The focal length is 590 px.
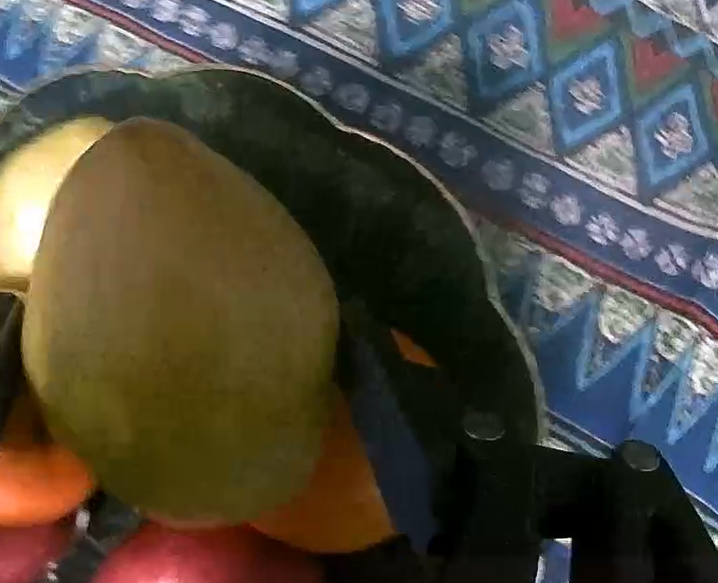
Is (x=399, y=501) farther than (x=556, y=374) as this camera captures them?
No

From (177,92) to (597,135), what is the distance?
144mm

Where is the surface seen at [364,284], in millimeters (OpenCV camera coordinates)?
(2, -2, 158)

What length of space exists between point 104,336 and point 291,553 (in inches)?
4.01

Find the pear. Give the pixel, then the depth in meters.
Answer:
[181, 336], 0.087 meters

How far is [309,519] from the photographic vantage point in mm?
145

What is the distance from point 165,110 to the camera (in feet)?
0.529

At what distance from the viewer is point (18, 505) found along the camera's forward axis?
0.379 feet

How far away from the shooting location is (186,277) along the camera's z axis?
0.088m

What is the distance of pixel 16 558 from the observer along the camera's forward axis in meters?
0.145

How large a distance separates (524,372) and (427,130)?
0.094 metres

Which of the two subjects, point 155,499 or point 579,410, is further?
point 579,410

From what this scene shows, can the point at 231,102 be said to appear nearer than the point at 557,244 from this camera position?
Yes

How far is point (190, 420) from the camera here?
0.295ft

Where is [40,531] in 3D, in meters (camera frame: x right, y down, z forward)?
(-0.089, 0.080, 0.151)

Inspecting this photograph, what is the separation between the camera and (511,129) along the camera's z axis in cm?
19.5

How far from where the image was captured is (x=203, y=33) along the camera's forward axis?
20.3 centimetres

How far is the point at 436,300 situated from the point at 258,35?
0.122 metres
